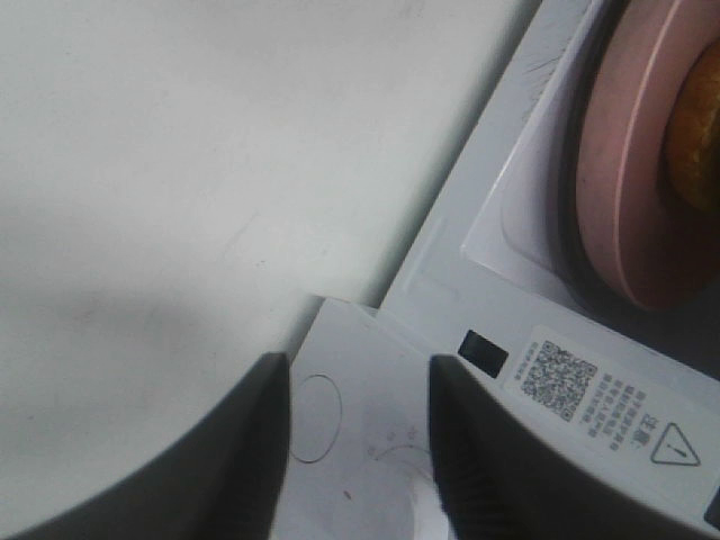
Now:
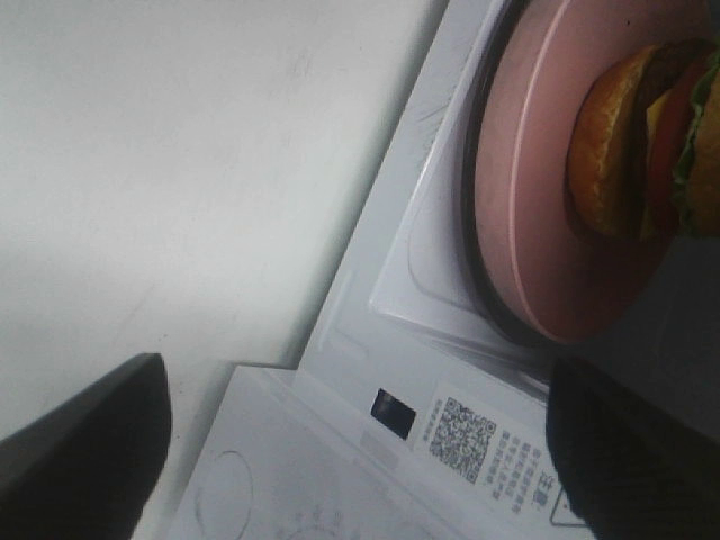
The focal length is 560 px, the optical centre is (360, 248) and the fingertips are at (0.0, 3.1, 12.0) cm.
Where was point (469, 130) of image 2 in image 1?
[579, 84]
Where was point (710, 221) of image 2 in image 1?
out of view
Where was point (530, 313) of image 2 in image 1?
[622, 275]
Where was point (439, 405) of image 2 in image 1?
[534, 347]
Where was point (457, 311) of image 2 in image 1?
[539, 269]
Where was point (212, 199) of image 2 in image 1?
[317, 134]
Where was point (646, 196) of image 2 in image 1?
out of view
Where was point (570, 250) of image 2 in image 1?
[657, 220]
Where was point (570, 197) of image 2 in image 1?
[665, 164]
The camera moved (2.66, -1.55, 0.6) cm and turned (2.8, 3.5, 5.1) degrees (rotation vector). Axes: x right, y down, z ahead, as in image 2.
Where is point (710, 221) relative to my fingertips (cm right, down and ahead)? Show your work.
Same point in image 1: out of view, so can't triangulate
Depth: about 28.0 cm
Right of the camera: about 17.3 cm
Down from the camera: about -1.4 cm
From the fingertips = (right, down, depth) - fingertips = (17.3, -1.4, 28.0) - (0.0, 3.1, 12.0) = (17.3, -4.5, 16.0) cm
If I closed now, would that point be between the fingertips? no
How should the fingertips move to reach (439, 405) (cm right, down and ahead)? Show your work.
Same point in image 1: (534, 347)
Lens distortion: small
Without the rotation = (534, 347) rotated by (-2.8, -3.5, -5.1) degrees = (508, 359)
Shift in x = 508 - 439 = 69 px
Pixels from centre = 508 - 360 = 148 px
Depth = (focal length * move right - pixels from centre * move ahead) / shift = (560 * 2.66 - 148 * 0.6) / 69 = (1489.6 - 88.8) / 69 = 1400.8 / 69 = 20.3 cm
Right of the camera = (x - centre x) * depth / focal length = (439 - 360) * 20.3 / 560 = 2.9 cm
Down from the camera = (y - centre y) * depth / focal length = (405 - 248) * 20.3 / 560 = 5.7 cm
From the fingertips = (right, down, depth) - fingertips = (2.9, 5.7, 20.3) - (0.0, 3.1, 12.0) = (2.9, 2.6, 8.3) cm
If I closed now, would that point be between the fingertips? no
